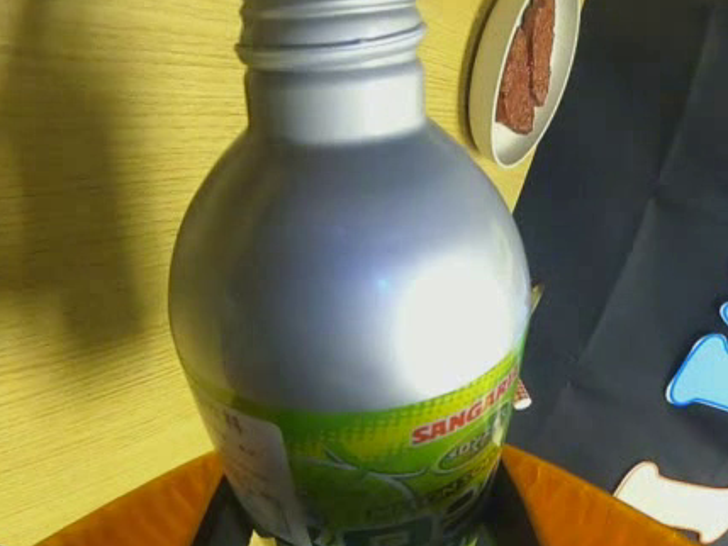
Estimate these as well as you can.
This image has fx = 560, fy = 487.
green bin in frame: Nope.
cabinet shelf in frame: Nope.
bottle pixel: (350, 282)
camera depth of pixel (389, 302) (m): 0.08
Distance (pixel (265, 233), pixel (84, 83)) (m): 0.17
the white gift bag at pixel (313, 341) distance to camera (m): Can't see any white gift bag.
